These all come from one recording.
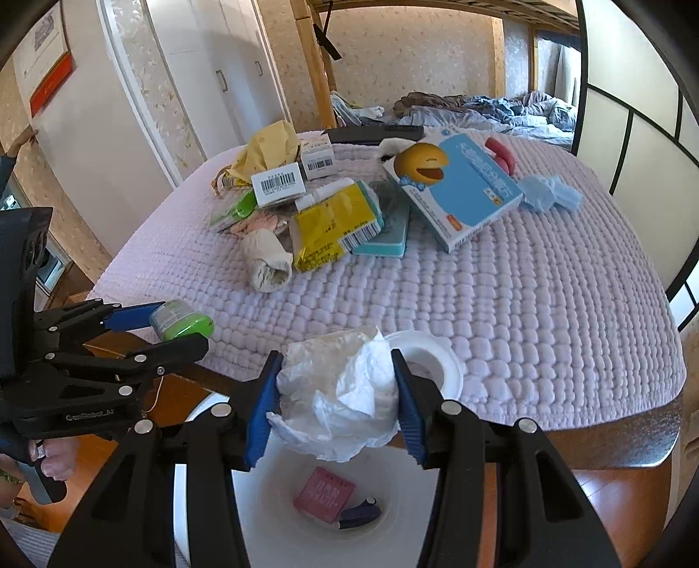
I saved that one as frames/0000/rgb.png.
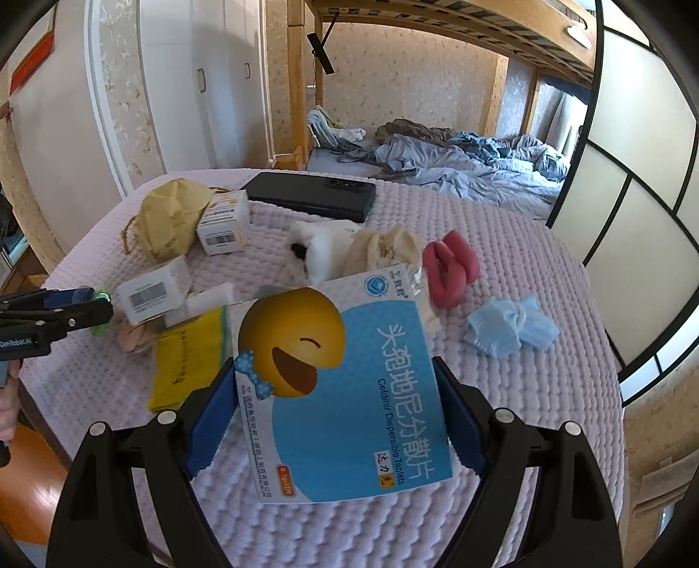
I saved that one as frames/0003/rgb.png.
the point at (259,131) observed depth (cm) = 181
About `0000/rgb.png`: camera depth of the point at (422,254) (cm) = 19
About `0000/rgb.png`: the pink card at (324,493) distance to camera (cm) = 36
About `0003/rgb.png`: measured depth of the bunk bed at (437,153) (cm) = 130
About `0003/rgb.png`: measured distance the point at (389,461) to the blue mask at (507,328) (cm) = 12
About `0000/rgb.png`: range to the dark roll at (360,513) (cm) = 32
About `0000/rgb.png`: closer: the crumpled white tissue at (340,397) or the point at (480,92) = crumpled white tissue at (340,397)
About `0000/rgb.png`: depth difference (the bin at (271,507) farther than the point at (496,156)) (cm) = 10
